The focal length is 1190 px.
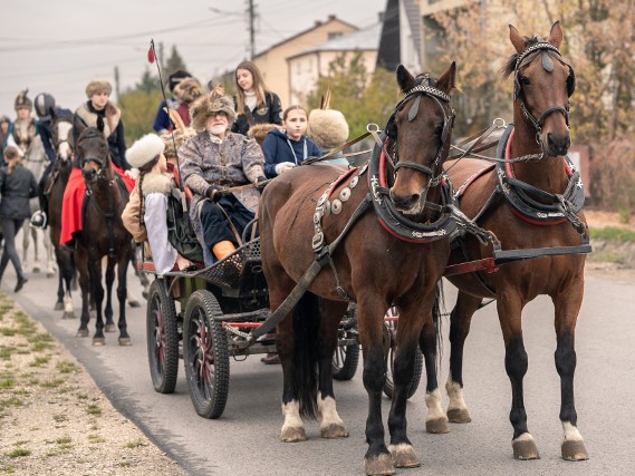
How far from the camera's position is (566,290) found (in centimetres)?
710

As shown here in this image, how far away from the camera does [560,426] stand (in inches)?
307

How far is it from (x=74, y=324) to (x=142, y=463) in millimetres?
7093

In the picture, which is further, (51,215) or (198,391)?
(51,215)

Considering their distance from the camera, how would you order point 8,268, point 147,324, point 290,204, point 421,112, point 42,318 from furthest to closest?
point 8,268, point 42,318, point 147,324, point 290,204, point 421,112

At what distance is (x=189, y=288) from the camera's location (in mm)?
9575

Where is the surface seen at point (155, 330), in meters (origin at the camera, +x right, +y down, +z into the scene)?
(-1.36, 0.78, 10.00)

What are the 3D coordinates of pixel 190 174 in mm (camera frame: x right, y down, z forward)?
(-989, -495, 9247)

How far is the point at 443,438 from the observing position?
770 cm

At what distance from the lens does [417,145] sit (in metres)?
6.29

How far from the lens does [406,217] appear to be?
6545 mm

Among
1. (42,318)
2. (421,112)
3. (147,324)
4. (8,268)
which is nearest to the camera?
(421,112)

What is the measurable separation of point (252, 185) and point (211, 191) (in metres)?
0.33

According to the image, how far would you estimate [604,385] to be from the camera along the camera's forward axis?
9.20 metres

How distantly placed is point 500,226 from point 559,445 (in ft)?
4.65

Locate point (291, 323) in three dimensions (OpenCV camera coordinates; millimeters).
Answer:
(-175, 588, 8120)

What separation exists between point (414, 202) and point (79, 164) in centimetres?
745

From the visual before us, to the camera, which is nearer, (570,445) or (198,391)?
(570,445)

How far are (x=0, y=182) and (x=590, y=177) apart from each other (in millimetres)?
12982

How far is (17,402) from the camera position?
363 inches

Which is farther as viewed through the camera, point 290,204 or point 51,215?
point 51,215

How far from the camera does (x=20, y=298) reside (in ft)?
55.0

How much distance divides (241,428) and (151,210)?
242cm
